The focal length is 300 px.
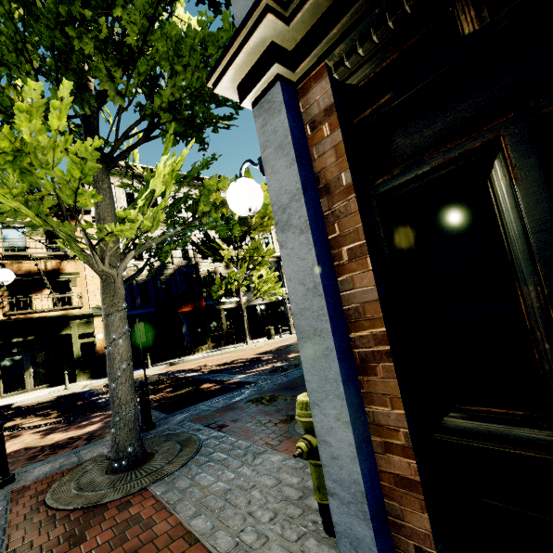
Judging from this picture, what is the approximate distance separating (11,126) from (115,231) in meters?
2.79

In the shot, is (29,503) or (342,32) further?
(29,503)

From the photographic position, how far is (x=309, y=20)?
181cm

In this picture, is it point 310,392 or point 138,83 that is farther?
point 138,83

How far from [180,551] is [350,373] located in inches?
77.8

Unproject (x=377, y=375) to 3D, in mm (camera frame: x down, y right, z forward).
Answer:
(572, 583, 1692)

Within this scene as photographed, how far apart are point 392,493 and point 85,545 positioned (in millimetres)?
2683

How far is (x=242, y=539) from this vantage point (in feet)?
7.16

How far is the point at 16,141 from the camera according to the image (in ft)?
7.50

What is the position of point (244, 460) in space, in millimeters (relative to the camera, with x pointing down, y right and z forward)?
(2172, -373, 3446)

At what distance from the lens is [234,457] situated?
3572 millimetres

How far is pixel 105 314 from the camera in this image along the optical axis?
418cm

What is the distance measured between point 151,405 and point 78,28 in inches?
312

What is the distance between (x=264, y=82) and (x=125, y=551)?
12.1 ft

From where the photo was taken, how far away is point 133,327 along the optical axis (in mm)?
19565

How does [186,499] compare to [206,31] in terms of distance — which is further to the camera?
[206,31]

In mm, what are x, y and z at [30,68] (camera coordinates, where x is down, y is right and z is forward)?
(-2514, -2975, 3700)

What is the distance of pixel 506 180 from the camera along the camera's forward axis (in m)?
1.34

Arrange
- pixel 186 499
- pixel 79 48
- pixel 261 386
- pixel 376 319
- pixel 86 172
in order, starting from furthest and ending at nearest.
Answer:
pixel 261 386 > pixel 79 48 > pixel 186 499 > pixel 86 172 > pixel 376 319

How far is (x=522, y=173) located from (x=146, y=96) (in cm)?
524

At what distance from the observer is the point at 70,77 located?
3.68m

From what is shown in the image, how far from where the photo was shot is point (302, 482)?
2.76m

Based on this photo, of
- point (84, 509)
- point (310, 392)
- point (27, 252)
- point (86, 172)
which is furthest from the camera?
point (27, 252)
